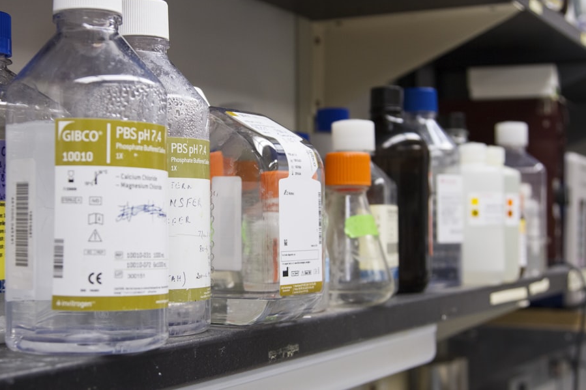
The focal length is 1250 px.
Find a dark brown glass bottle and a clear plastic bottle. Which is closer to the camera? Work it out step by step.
Dark brown glass bottle: at (409, 183), depth ≈ 123.5 cm
Clear plastic bottle: at (87, 183), depth ≈ 77.3 cm
Compare the depths: 77.3 < 123.5
Closer to the camera: clear plastic bottle
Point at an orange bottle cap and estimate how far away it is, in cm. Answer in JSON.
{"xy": [348, 168], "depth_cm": 107.0}
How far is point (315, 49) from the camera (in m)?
1.547
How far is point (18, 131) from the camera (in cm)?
80.8
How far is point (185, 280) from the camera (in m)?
0.865
